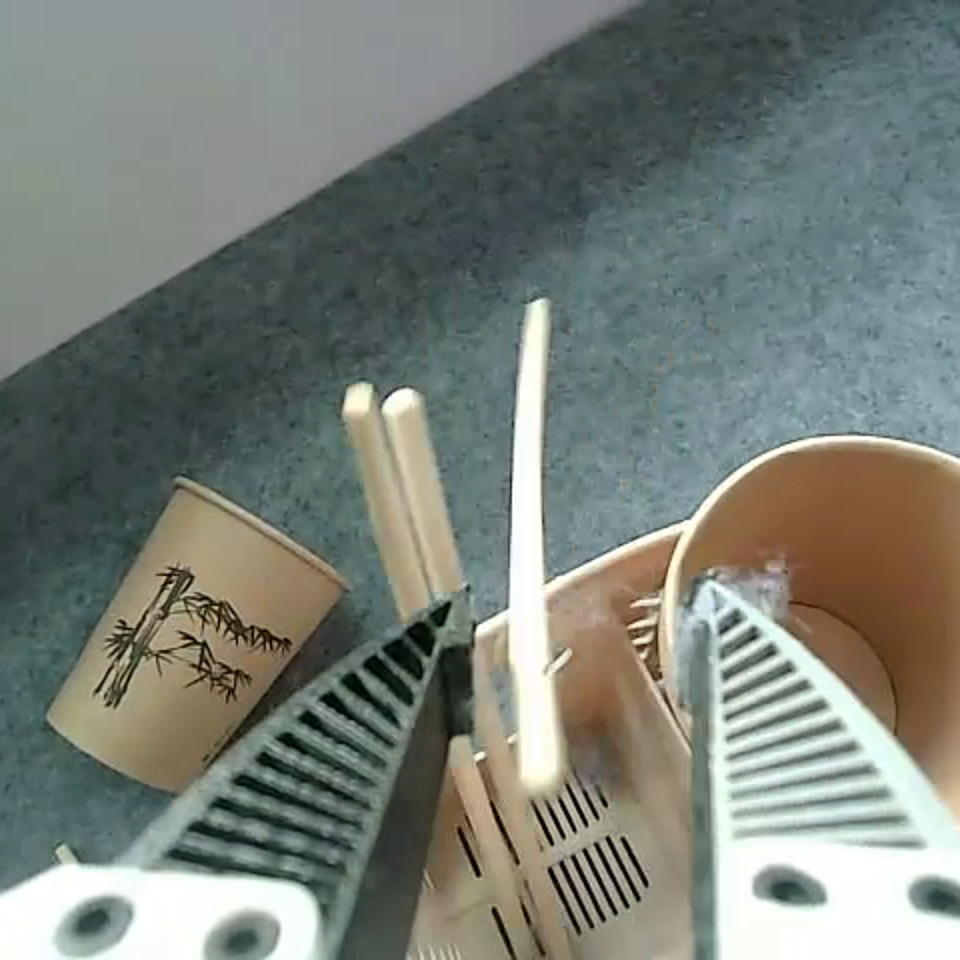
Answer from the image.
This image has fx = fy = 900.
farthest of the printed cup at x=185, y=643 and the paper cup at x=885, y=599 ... The printed cup.
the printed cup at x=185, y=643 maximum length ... 90 millimetres.
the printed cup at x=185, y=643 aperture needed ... 59 millimetres.
